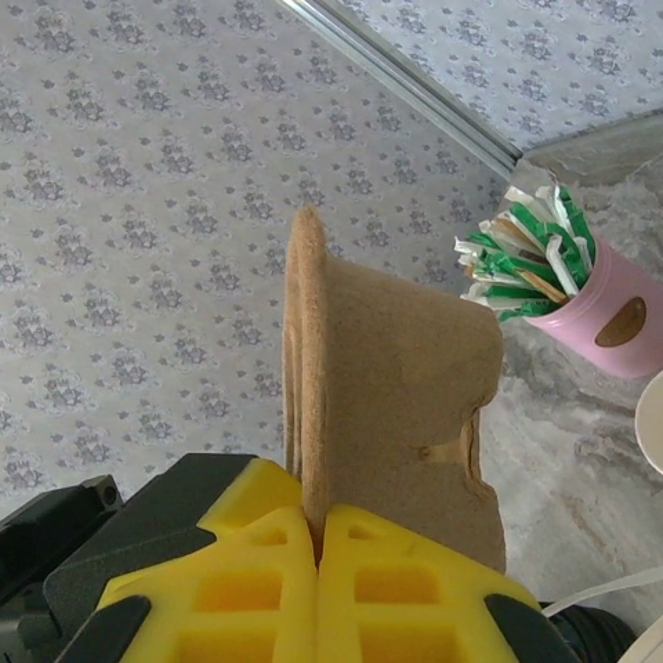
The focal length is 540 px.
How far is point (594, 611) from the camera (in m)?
0.46
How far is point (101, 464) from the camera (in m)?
0.73
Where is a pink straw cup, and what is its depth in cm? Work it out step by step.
Position in the image: (627, 323)
Opposite edges: (585, 357), (647, 274)
Span in the image = sqrt((647 - 585)^2 + (357 - 274)^2) = 104 px
Physical span: about 9.9 cm
Depth = focal length * physical span / span in the image = 540 * 9.9 / 104 = 51.4 cm
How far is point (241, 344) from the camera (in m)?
0.79
